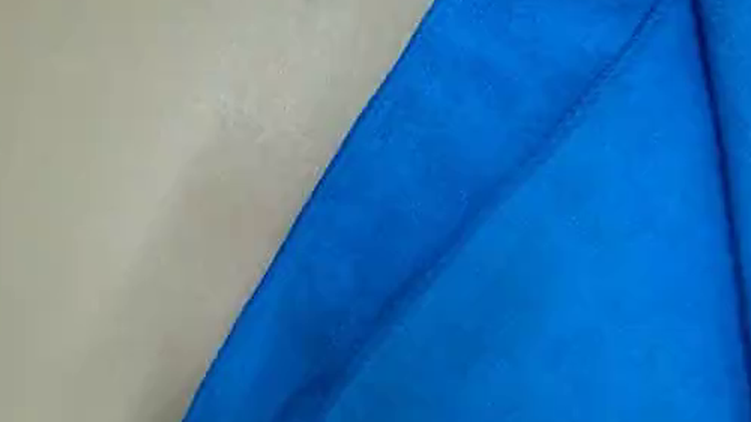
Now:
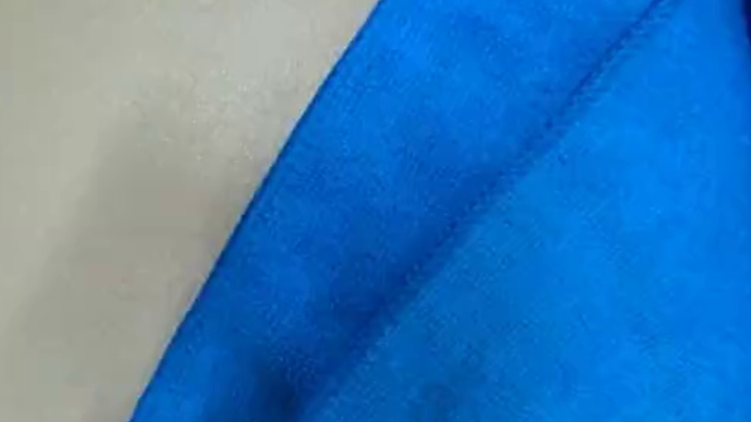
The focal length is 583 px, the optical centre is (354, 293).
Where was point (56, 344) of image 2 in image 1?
[148, 319]
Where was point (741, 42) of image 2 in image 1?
[696, 78]
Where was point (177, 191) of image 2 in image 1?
[245, 198]
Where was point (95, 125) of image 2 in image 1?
[182, 147]
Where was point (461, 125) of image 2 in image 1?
[469, 146]
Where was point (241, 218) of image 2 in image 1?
[294, 220]
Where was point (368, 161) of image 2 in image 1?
[395, 175]
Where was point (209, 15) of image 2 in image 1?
[271, 61]
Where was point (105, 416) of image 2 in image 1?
[185, 377]
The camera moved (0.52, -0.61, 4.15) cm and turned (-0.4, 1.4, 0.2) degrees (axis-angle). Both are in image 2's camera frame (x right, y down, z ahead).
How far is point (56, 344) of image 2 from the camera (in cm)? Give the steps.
Same point in image 1: (148, 319)
Lens distortion: small
Without the rotation = (148, 319) rotated by (0.4, -1.4, -0.2) degrees = (132, 316)
Shift in x = 132 - 56 = 76 px
Pixels from centre = 132 - 354 = -222 px
Depth = (focal length * move right - pixels from centre * move ahead) / shift = (583 * 0.52 - (-222) * 4.15) / 76 = (303.16 - (-921.3)) / 76 = 1224.46 / 76 = 16.1 cm
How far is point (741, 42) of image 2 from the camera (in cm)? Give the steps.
Same point in image 1: (696, 78)
Lens distortion: small
Without the rotation = (696, 78) rotated by (0.4, -1.4, -0.2) degrees = (677, 75)
Shift in x = 677 - 741 = -64 px
Pixels from centre = 677 - 354 = 323 px
Depth = (focal length * move right - pixels from centre * move ahead) / shift = (583 * 0.52 - 323 * 4.15) / (-64) = (303.16 - 1340.45) / (-64) = -1037.29 / (-64) = 16.2 cm
